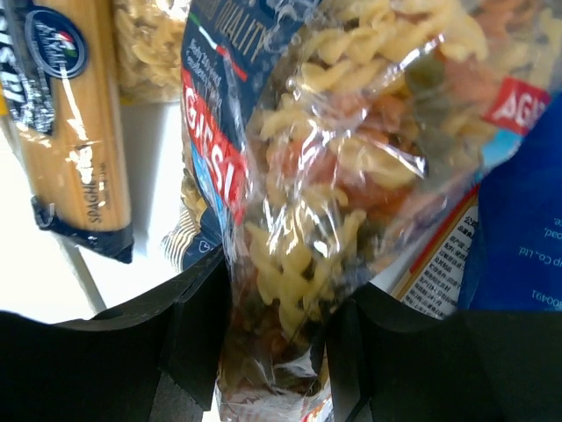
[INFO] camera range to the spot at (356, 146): 0.084 metres
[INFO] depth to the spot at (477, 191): 0.156 metres
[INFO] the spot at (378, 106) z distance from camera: 0.083 metres
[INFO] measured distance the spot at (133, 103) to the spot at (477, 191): 0.196 metres
